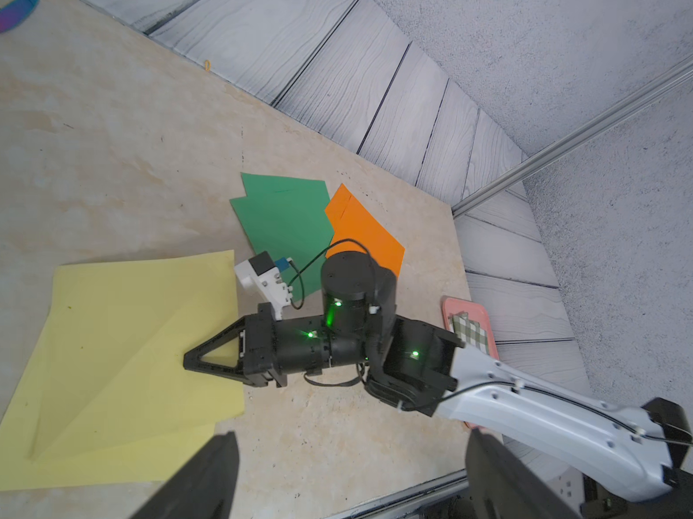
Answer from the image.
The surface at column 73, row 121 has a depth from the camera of 38.2cm.
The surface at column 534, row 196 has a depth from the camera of 86.3cm.
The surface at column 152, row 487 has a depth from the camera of 30.2cm.
